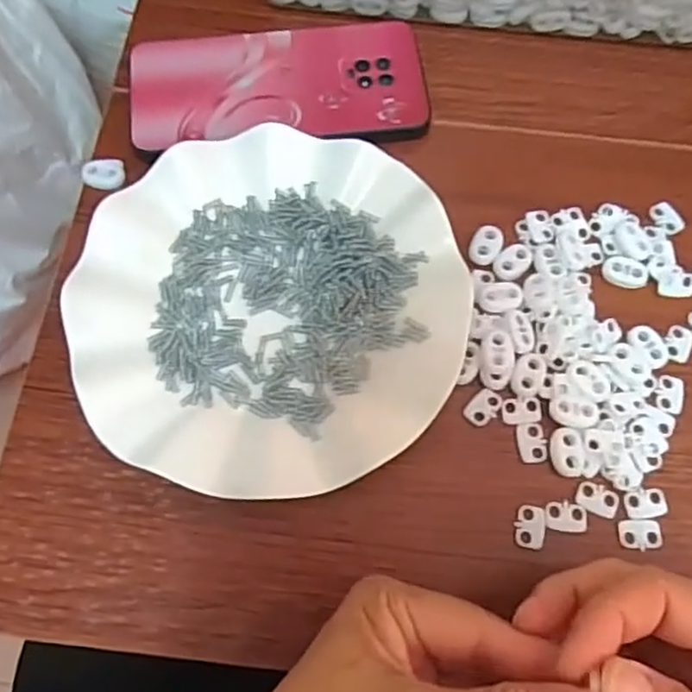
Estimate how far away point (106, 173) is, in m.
0.349
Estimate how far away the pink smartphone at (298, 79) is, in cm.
36.5
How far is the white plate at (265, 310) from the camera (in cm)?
31.4
